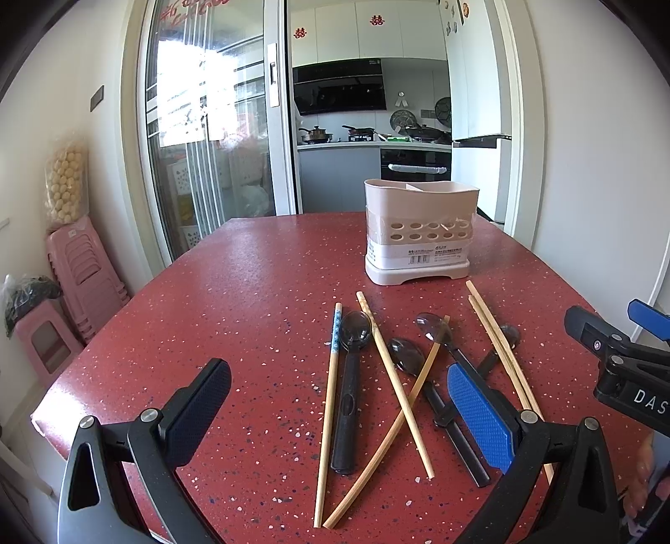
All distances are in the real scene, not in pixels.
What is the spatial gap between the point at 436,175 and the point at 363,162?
0.590m

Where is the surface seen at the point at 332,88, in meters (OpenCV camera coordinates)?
(-0.052, -1.906, 1.952)

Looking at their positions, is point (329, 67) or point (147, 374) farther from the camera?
point (329, 67)

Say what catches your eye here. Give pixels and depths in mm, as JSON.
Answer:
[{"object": "blue-patterned chopstick", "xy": [331, 401], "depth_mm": 185}, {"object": "red table", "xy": [251, 293], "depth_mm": 345}]

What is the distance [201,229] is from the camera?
2.894 ft

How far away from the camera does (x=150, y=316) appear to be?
0.306 meters

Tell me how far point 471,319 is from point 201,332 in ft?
1.035

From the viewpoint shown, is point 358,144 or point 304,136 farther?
point 304,136

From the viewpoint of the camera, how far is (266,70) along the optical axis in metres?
0.531

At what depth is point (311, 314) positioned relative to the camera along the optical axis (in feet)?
0.973

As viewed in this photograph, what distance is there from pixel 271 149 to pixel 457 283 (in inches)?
24.59

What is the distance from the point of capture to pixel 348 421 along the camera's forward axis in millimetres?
166

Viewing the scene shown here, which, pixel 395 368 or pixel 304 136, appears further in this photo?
pixel 304 136

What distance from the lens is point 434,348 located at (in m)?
0.223

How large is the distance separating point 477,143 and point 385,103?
164.7cm

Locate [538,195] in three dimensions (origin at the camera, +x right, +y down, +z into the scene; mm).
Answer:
(509, -231, 480)

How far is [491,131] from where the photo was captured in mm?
612

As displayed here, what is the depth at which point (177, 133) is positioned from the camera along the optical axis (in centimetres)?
69.2
